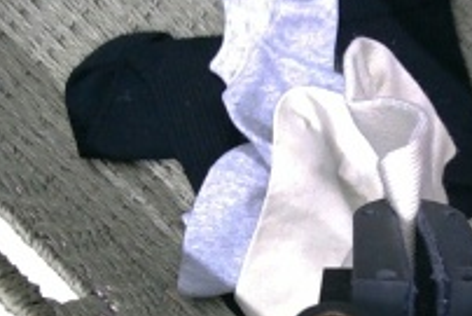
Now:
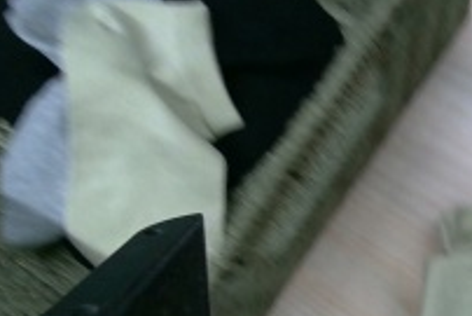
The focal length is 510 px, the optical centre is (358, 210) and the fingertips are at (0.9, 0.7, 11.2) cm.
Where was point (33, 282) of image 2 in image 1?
out of view
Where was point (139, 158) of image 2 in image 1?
[314, 247]
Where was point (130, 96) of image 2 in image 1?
[321, 196]
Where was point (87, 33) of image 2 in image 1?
[295, 131]
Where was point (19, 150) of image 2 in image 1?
[207, 216]
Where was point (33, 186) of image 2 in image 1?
[213, 248]
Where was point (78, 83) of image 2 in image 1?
[281, 180]
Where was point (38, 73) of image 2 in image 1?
[223, 136]
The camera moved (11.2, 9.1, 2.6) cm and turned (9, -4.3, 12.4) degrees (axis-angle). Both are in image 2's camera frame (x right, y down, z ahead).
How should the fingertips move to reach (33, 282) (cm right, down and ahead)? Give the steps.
Same point in image 1: out of view, so can't triangulate
Depth ≈ 26.9 cm
Right of the camera ≈ -17.3 cm
Down from the camera ≈ 3.8 cm
From the fingertips = (right, down, depth) - fingertips = (-17.3, 3.8, 26.9) - (0.9, 0.7, 11.2) = (-18.2, 3.1, 15.7) cm
Between the fingers? no
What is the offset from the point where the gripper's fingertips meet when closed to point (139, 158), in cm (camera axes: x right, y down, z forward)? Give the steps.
Same point in image 1: (314, 247)
Lens distortion: small
Without the rotation = (314, 247) rotated by (-9, 4.3, -12.4) degrees = (369, 333)
Disparity in x = 369 - 139 = 230 px
Pixels from centre = 369 - 358 = 11 px
Depth = (focal length * move right - pixels from centre * move ahead) / disparity = (510 * 11.2 - 11 * 2.6) / 230 = (5712 - 28.6) / 230 = 5683.4 / 230 = 24.7 cm
Right of the camera = (x - centre x) * depth / focal length = (139 - 358) * 24.7 / 510 = -10.6 cm
Down from the camera = (y - centre y) * depth / focal length = (158 - 210) * 24.7 / 510 = -2.5 cm
From the fingertips = (right, down, depth) - fingertips = (-10.6, -2.5, 24.7) - (0.9, 0.7, 11.2) = (-11.5, -3.2, 13.5) cm
Between the fingers? no
